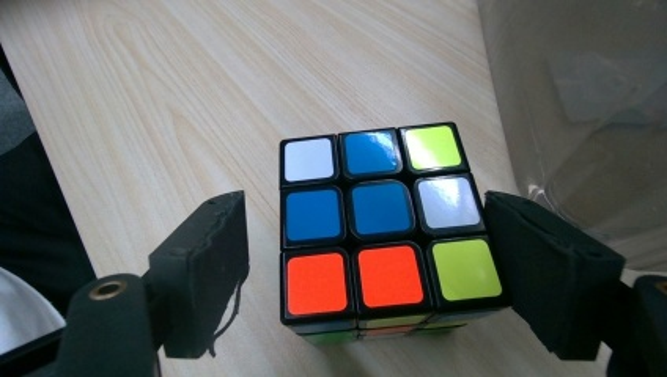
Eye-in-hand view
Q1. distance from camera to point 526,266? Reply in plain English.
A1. The camera sees point 526,266 at a depth of 7.0 centimetres.

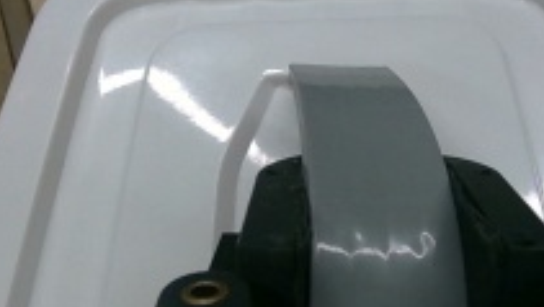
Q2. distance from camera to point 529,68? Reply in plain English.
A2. The camera sees point 529,68 at a depth of 17.3 centimetres.

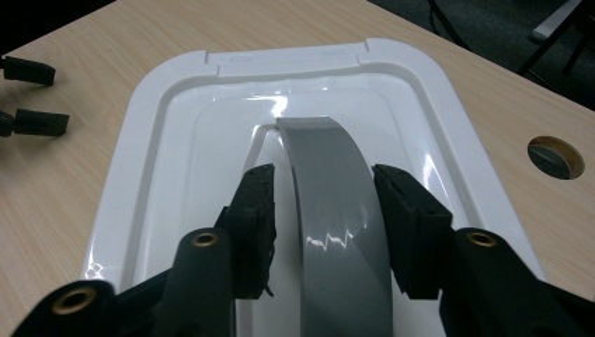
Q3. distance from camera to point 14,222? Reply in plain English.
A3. The camera sees point 14,222 at a depth of 26.6 centimetres.

